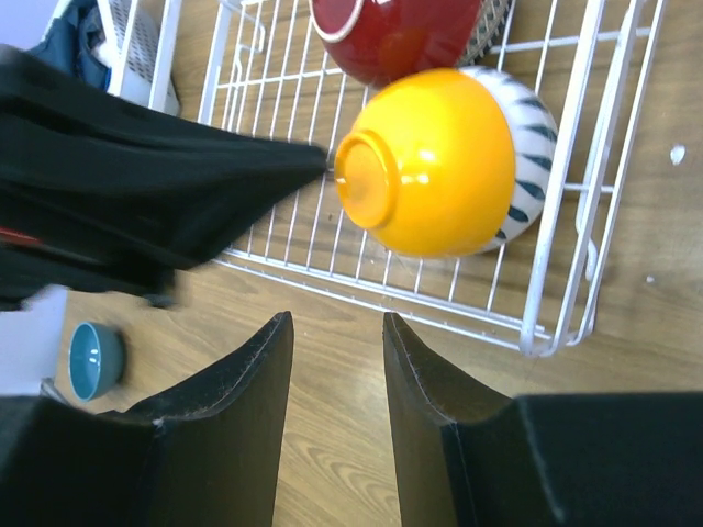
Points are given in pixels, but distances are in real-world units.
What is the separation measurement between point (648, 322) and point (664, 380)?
3.4 cm

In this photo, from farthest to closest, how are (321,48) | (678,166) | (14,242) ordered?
(321,48), (678,166), (14,242)

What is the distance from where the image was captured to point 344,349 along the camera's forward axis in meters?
0.389

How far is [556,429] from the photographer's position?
0.106ft

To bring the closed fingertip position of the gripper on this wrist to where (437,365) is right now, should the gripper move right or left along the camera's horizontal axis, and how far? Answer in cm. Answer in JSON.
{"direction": "right", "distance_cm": 2.5}

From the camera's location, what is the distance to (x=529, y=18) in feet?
1.000

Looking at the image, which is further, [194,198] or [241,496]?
[194,198]

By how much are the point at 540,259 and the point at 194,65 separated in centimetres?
55.2

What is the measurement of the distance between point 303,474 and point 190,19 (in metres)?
0.601

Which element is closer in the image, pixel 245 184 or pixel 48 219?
pixel 48 219

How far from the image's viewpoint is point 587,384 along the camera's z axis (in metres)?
0.269

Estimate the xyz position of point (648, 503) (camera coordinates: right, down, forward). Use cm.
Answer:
(2.0, 1.6, 2.9)

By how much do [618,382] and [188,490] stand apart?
10.79 inches

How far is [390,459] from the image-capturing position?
35.3 centimetres

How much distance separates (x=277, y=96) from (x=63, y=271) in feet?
1.184

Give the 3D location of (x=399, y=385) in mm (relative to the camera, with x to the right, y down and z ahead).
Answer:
(10, 27, 98)

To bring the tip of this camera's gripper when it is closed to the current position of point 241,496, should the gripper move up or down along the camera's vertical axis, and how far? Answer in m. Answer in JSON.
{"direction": "down", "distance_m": 0.024}

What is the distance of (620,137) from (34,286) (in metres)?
0.326

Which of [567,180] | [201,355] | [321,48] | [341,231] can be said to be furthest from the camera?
[201,355]

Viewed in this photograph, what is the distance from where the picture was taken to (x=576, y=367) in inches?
10.78

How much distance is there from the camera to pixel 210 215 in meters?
0.187

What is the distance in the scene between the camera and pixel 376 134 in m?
0.225

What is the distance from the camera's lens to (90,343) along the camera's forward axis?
0.674 meters

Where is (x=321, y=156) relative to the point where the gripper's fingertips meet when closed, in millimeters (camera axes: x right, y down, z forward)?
(-8, -67, 39)

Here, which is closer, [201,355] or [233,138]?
[233,138]

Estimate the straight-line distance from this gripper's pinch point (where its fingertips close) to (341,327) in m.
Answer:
0.248

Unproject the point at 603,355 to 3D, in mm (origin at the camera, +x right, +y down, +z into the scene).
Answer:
(154, 55, 265)
